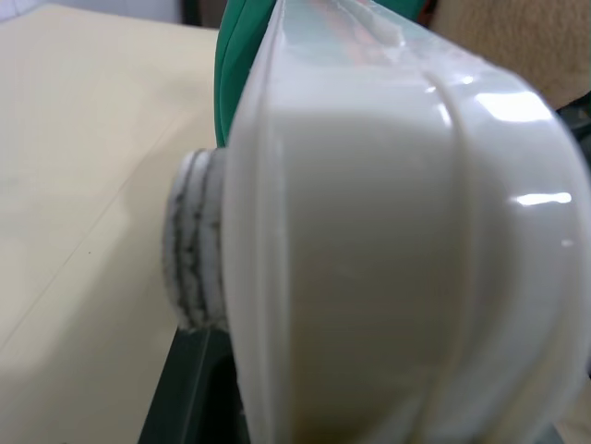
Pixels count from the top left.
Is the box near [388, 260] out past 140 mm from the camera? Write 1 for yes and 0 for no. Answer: 0
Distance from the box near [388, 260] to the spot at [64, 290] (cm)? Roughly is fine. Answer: Looks like 32 cm.
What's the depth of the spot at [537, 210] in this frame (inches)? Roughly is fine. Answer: Depth: 3 in.
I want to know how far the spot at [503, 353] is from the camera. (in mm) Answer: Its depth is about 68 mm.
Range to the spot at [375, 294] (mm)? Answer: The camera is 66 mm from the spot at [375, 294].
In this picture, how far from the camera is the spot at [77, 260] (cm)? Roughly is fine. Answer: Close to 32 cm.
